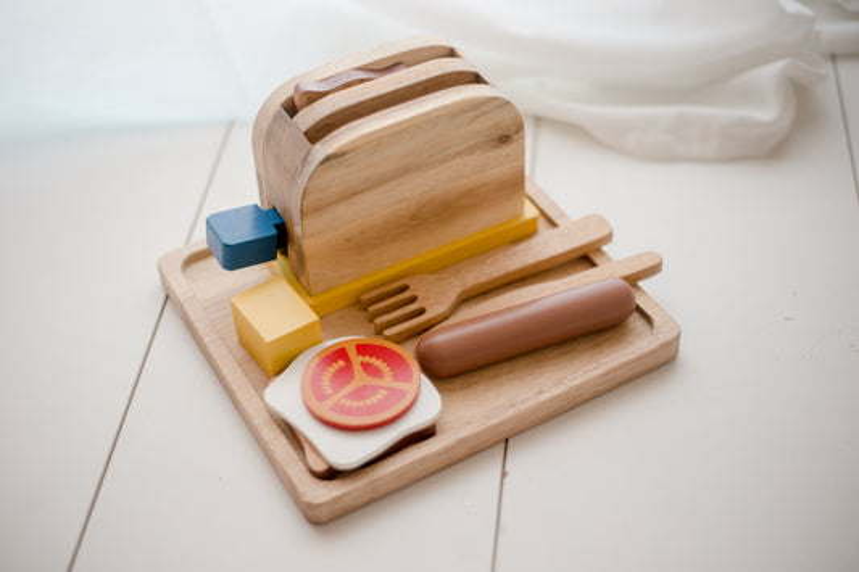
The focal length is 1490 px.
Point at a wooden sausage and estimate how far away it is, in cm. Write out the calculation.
Location: (524, 327)
Edges: (418, 360), (634, 294)
Apparent size = sqrt((634 - 418)^2 + (360 - 294)^2) = 226 px
Actual size ≈ 11.6 cm
Distance from the camera = focal length * actual size / apparent size = 1490 * 11.6 / 226 = 76.5 cm
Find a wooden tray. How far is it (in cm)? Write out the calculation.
Location: (464, 393)
Edges: (218, 374), (672, 355)
Apparent size = sqrt((672 - 218)^2 + (374 - 355)^2) = 454 px
Actual size ≈ 23.4 cm
Distance from the camera = focal length * actual size / apparent size = 1490 * 23.4 / 454 = 76.8 cm
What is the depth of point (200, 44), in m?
0.949
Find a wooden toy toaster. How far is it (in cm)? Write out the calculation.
Location: (385, 158)
Edges: (260, 200), (521, 116)
Apparent size = sqrt((521 - 260)^2 + (200 - 116)^2) = 274 px
Actual size ≈ 14.4 cm
Distance from the camera = focal length * actual size / apparent size = 1490 * 14.4 / 274 = 78.3 cm
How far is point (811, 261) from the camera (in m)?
0.859
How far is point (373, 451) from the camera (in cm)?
71.7
